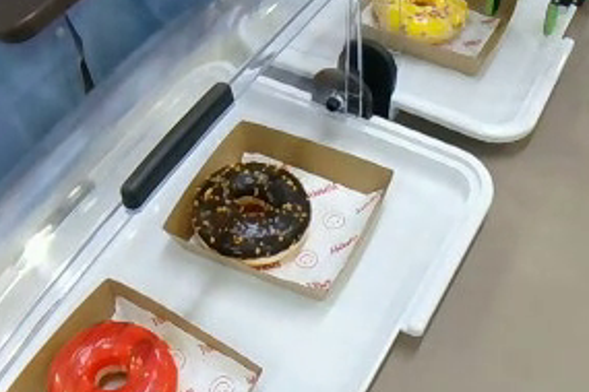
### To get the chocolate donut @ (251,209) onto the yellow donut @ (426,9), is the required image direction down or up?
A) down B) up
B

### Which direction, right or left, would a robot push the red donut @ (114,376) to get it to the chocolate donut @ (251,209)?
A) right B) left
A

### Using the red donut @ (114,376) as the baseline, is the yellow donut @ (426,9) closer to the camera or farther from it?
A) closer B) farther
B

